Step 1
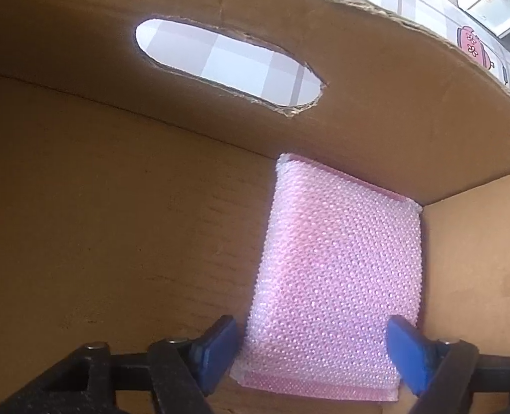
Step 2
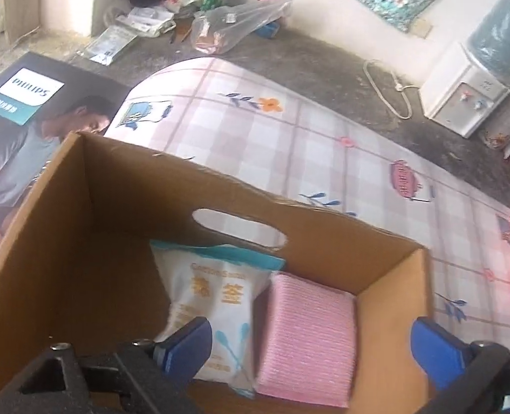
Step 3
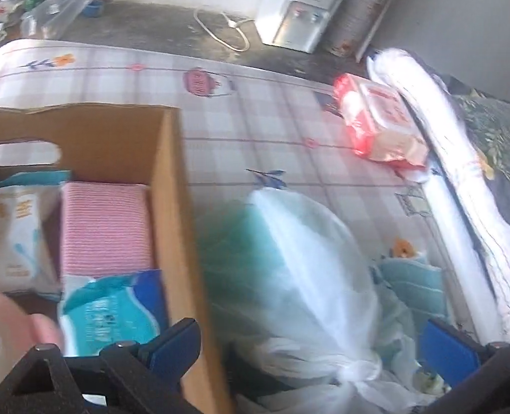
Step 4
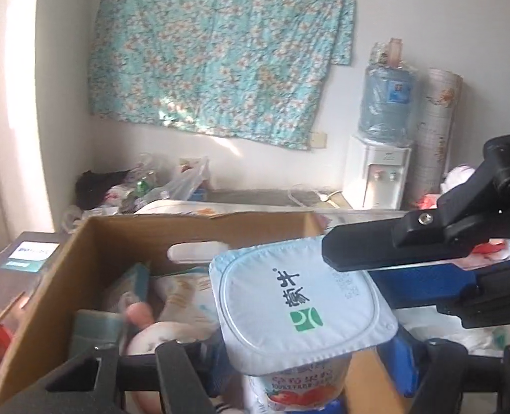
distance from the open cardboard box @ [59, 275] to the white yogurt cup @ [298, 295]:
312 mm
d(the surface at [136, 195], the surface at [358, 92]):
1301 mm
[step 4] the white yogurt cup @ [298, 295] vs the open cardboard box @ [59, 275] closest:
The white yogurt cup
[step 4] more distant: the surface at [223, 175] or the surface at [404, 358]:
The surface at [223, 175]
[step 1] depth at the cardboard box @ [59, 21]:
124 mm
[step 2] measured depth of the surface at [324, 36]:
1726 mm
